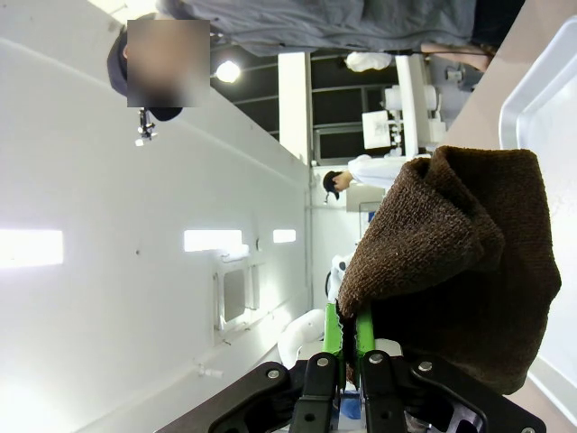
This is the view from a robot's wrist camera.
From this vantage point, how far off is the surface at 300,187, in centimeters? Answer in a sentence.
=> The depth of the surface at 300,187 is 598 cm.
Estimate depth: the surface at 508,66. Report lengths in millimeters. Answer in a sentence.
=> Seen from the camera, the surface at 508,66 lies at a depth of 364 mm.
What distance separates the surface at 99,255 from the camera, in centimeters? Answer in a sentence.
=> The distance between the lens and the surface at 99,255 is 171 cm.
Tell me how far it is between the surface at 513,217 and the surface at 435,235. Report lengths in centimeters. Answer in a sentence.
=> The distance of the surface at 513,217 from the surface at 435,235 is about 5 cm.
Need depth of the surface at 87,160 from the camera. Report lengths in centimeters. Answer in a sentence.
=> From where the picture was taken, the surface at 87,160 is about 163 cm away.
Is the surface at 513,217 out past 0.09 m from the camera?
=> yes
